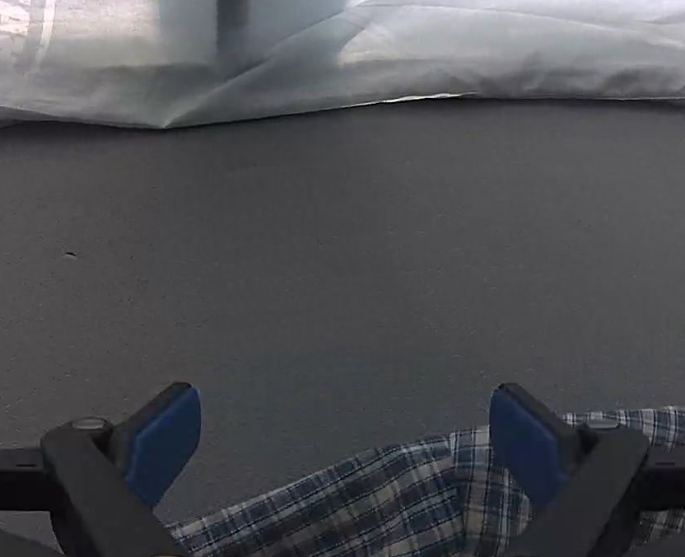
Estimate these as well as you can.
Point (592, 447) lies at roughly 95 mm from the camera.
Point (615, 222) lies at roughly 286 mm from the camera.
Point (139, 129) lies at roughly 280 mm from the camera.
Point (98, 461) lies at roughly 87 mm from the camera.
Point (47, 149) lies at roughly 268 mm from the camera.
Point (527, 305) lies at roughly 254 mm from the camera.
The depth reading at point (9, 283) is 229 mm.
